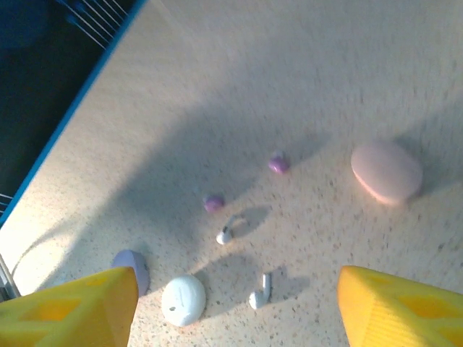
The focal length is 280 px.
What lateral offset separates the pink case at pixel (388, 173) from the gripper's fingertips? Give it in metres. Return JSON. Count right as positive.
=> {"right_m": 0.123}
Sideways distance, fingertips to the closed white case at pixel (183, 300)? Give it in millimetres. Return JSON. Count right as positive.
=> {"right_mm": -51}
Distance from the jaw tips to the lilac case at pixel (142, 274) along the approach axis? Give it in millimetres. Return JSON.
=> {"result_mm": 176}
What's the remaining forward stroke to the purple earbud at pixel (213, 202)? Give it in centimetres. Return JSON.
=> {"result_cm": 20.6}
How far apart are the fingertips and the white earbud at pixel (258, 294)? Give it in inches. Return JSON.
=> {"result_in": 7.1}
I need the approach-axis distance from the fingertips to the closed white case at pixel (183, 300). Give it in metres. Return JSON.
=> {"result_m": 0.127}
